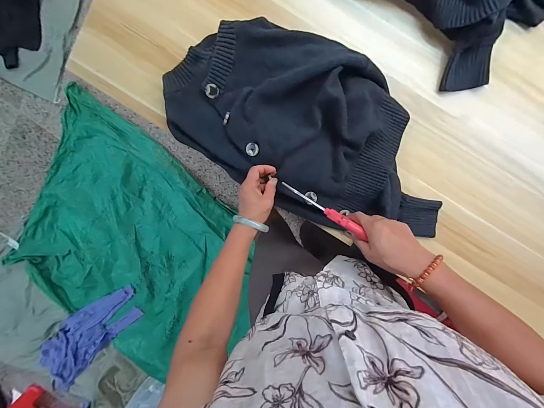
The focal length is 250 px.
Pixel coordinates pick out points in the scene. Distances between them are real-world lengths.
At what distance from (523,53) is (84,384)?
2.221 meters

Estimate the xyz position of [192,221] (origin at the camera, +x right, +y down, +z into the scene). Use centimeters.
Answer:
(-41.2, 8.7, 131.2)

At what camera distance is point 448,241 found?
546 mm

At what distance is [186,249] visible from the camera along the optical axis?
135.4 centimetres

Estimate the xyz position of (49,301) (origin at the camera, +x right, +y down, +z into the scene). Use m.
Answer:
(-1.270, 0.557, 1.460)

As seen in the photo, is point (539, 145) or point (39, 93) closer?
point (539, 145)

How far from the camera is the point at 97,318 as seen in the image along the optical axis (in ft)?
4.567

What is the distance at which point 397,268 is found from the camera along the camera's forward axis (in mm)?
371

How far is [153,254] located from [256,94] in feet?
3.708

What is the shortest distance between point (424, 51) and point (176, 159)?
1.099 m

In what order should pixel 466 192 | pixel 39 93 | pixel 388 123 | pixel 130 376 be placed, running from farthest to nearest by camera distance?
pixel 130 376
pixel 39 93
pixel 466 192
pixel 388 123

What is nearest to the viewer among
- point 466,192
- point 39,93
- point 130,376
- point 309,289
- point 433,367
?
point 433,367

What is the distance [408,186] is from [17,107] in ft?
6.187

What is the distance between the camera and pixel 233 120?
1.634ft

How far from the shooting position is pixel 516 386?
0.689ft

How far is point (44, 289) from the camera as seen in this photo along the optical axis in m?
1.386

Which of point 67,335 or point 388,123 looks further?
point 67,335

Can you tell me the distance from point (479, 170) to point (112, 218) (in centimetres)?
147.7

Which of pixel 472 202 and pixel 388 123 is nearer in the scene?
pixel 388 123

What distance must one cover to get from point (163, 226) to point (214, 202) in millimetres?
308

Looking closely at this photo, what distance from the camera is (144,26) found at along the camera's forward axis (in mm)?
526

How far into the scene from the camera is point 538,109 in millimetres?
492

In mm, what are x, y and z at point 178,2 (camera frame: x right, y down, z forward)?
(-189, -408, 513)
